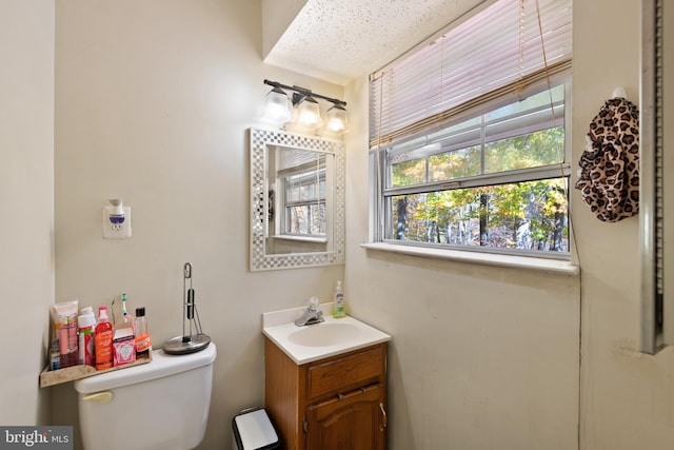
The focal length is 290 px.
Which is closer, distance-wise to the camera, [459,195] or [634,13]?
[634,13]

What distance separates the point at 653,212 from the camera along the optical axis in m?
0.48

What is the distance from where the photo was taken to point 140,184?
1.31 m

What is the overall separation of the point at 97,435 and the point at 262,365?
0.71 metres

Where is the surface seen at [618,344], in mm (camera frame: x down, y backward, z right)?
(323, -795, 765)

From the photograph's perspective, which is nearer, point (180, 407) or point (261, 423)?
point (180, 407)

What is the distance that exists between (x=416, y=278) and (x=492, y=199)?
48 centimetres

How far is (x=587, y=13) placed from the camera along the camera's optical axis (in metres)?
0.85

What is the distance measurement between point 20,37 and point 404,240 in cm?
160

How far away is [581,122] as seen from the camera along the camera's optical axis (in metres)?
0.87

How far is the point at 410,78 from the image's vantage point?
1.48 meters

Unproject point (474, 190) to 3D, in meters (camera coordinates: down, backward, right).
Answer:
(-0.15, -1.28, 0.60)

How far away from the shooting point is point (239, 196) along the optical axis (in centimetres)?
154

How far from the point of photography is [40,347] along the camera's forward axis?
3.33ft

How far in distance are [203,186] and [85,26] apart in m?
0.77

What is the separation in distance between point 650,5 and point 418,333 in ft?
4.10

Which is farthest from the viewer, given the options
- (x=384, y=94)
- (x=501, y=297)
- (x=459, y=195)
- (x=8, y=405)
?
(x=384, y=94)

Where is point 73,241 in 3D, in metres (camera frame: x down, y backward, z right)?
(0.07, -1.19, -1.07)

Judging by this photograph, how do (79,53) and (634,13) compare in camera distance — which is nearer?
(634,13)

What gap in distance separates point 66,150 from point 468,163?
5.46 ft

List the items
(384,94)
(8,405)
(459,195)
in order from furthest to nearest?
(384,94)
(459,195)
(8,405)

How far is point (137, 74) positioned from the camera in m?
1.30

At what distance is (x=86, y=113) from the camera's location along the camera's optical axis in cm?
121
